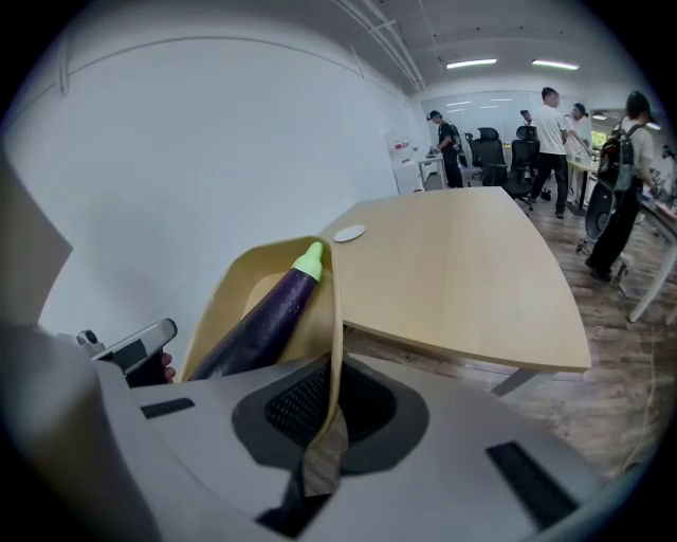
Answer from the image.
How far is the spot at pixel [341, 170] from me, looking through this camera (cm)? ~103.8 centimeters.
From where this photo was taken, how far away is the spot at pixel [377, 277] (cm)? ~43.2 centimeters.
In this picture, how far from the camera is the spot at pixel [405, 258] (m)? ~0.449 meters.
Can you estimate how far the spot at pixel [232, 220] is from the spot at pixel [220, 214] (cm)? ~5.3 centimeters.
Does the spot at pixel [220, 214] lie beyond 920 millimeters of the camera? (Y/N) N.
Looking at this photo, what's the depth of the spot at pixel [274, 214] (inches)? ~27.6 inches.
